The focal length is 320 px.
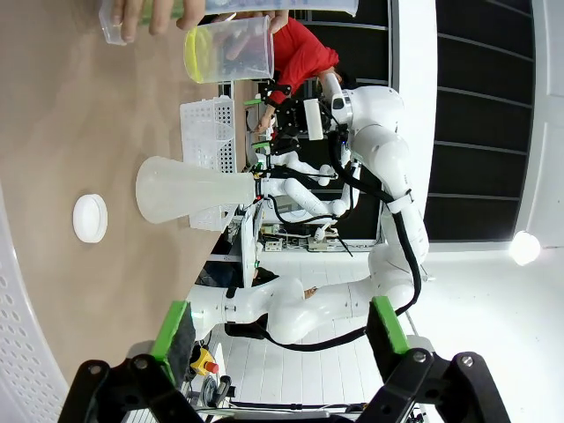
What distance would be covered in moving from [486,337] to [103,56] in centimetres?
412.3

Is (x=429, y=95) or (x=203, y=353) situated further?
(x=429, y=95)

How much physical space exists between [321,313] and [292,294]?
0.349 ft

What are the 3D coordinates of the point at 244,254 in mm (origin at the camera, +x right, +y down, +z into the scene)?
(-239, 247, 2108)

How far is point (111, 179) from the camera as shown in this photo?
359mm

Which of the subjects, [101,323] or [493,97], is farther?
[493,97]

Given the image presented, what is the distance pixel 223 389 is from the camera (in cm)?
110.3

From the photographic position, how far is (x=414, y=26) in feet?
11.583

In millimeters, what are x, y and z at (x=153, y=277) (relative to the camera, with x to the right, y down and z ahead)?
(-208, 99, 491)

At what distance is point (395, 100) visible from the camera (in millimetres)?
627

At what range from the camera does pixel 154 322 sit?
484 mm

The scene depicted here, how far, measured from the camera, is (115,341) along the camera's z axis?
14.00 inches

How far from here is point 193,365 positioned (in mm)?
983

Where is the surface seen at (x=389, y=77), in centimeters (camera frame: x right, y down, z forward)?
(154.0, -195.8, 401.4)

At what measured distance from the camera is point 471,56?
3.694 meters

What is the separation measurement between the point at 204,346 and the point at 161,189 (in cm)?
82.7

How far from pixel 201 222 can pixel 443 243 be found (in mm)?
5079

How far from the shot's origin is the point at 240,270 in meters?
2.576

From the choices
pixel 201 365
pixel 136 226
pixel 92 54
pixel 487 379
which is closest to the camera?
pixel 487 379

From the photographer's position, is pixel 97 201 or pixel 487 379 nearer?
pixel 487 379

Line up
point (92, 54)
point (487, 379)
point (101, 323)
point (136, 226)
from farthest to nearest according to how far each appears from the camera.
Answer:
point (136, 226) → point (101, 323) → point (92, 54) → point (487, 379)

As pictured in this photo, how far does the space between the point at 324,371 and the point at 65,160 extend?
3220 mm

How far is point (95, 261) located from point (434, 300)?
4.259 metres
